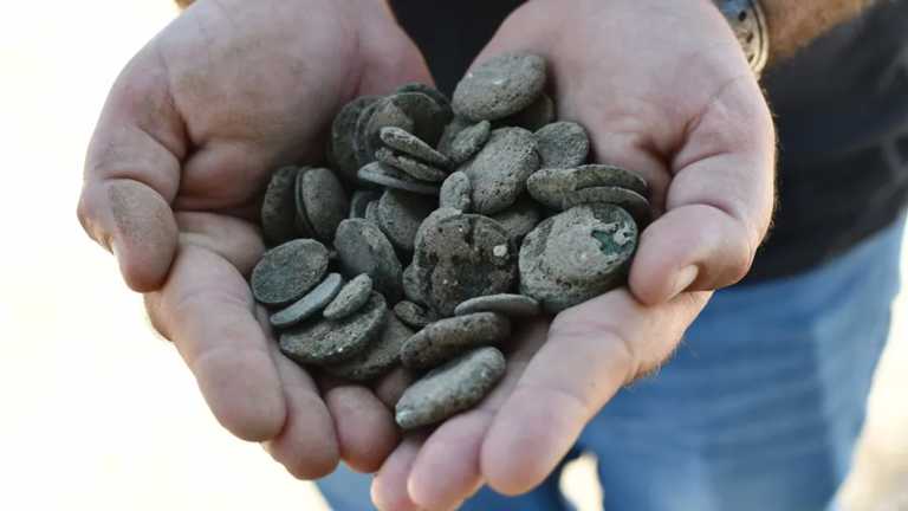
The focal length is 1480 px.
Q1. dist the corroded coin at 579,180 to the round coin at 577,256, in cm?
A1. ~2.1 cm.

Q2. What size is the round coin at 577,256 along its longest edge, in cm?
A2. ~2.9 cm.

Q3. how big is the corroded coin at 579,180 lengthwise
Answer in cm.
A3. ~2.7 cm.

Q4. How far away does the round coin at 577,256 sit from the point where this was shot, in cm?
A4. ~32.5 cm.

